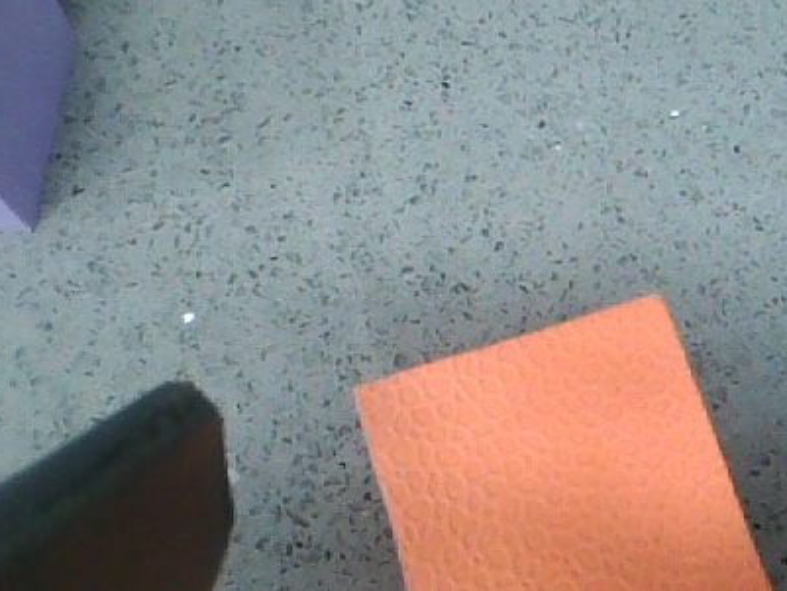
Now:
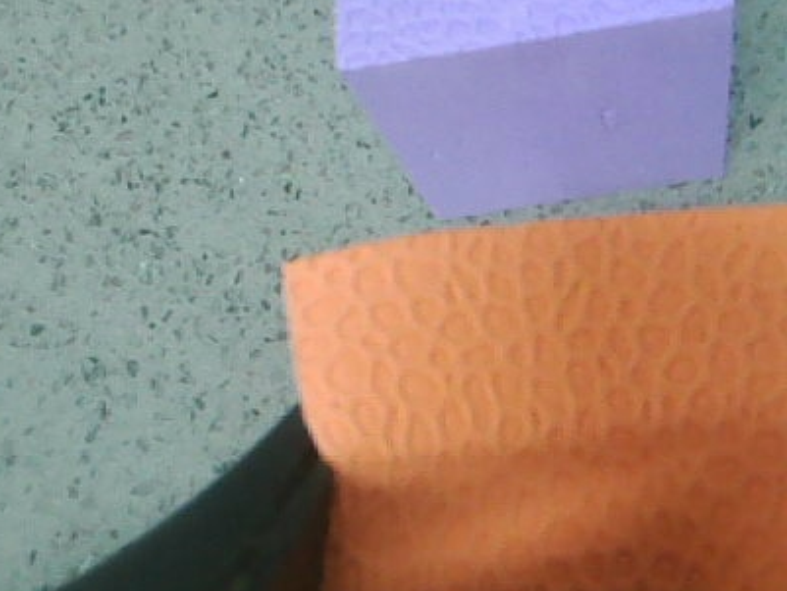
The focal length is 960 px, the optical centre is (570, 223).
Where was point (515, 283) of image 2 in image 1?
out of view
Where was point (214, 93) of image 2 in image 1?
out of view
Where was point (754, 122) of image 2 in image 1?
[76, 191]
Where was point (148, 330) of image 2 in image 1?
out of view
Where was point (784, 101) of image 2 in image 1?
[106, 178]
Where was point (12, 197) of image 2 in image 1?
out of view
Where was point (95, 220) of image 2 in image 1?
out of view
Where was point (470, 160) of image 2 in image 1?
out of view
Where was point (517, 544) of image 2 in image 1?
out of view
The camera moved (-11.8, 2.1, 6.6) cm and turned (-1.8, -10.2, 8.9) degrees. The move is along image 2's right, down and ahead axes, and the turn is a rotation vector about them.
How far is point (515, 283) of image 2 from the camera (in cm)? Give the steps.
Match in image 1: out of view, so can't triangulate
Depth ≈ 9.8 cm
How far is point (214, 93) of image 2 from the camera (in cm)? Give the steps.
Match in image 1: out of view, so can't triangulate
Depth ≈ 21.9 cm
